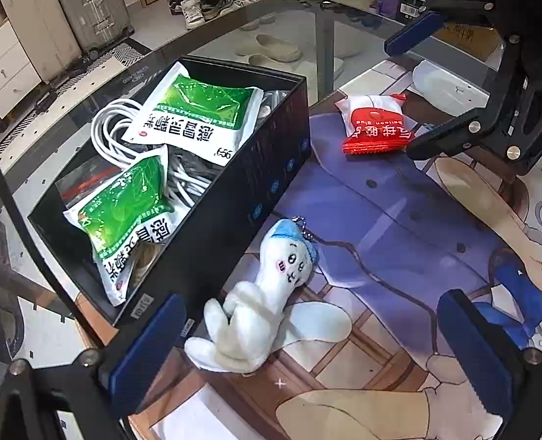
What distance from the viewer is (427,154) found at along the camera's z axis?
159mm

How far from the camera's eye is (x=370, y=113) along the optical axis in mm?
220

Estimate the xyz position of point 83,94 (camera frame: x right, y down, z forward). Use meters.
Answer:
(-0.943, -0.584, 1.173)

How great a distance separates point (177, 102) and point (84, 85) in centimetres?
150.1

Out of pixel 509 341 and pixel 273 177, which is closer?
pixel 509 341

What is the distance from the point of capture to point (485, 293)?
0.16 meters

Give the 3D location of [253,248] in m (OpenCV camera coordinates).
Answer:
(-0.012, 0.019, 0.203)

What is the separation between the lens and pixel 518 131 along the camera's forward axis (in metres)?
0.10

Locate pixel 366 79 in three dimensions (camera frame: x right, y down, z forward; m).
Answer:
(0.097, -0.148, 0.280)

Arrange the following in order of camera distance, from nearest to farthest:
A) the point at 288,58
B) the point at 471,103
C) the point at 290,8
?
1. the point at 471,103
2. the point at 290,8
3. the point at 288,58

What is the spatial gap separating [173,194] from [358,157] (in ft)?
0.47

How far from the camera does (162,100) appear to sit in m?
0.18

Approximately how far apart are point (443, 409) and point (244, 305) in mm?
135

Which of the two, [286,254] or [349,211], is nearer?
[286,254]

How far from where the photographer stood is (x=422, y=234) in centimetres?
18.7

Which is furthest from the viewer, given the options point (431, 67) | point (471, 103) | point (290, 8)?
point (290, 8)

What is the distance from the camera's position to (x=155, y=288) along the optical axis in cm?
13.0

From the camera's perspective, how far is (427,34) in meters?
0.18

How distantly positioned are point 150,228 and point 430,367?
0.18 m

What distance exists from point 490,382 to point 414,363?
0.343ft

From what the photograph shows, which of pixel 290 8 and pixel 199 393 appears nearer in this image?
pixel 199 393

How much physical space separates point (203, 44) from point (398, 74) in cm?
30.4

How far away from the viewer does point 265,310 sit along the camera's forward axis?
156 millimetres
